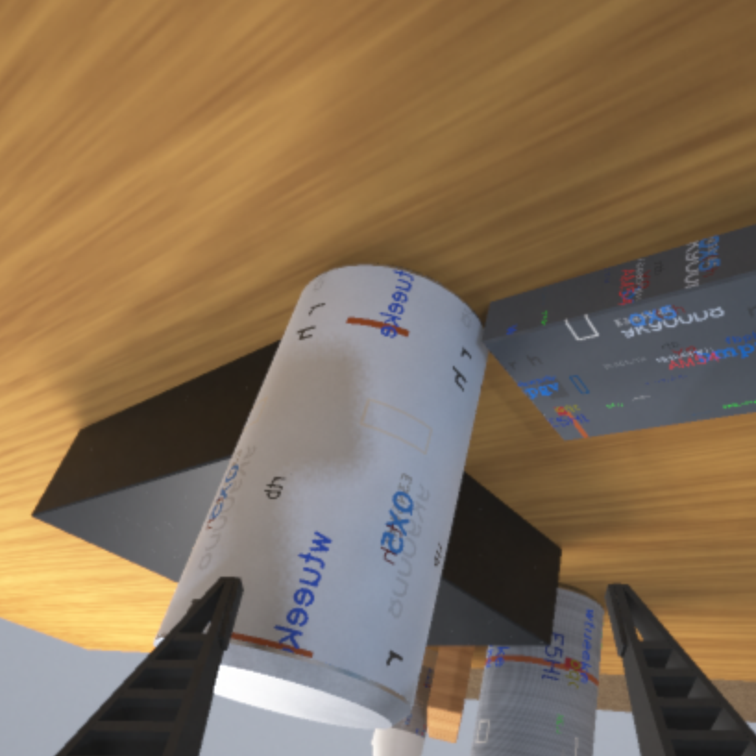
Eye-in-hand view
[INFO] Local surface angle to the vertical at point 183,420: 0°
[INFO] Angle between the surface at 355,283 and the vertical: 0°
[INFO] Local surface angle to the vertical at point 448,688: 0°
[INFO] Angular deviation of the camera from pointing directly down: 57°
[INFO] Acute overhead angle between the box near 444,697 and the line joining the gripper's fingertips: 89°
